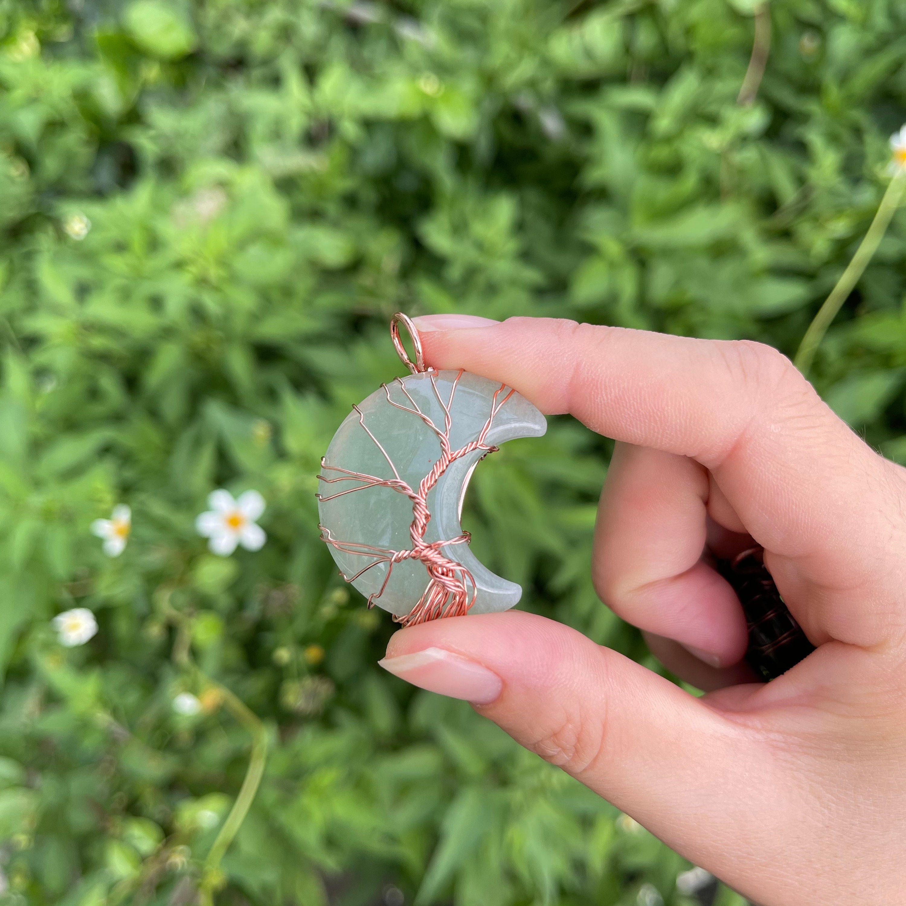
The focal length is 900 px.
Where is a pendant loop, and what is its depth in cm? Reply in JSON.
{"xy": [415, 342], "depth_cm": 13.5}
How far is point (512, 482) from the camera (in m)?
0.178
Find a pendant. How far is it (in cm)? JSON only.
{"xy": [417, 487], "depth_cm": 12.2}
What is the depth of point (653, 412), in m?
0.129
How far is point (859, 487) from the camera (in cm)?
12.0
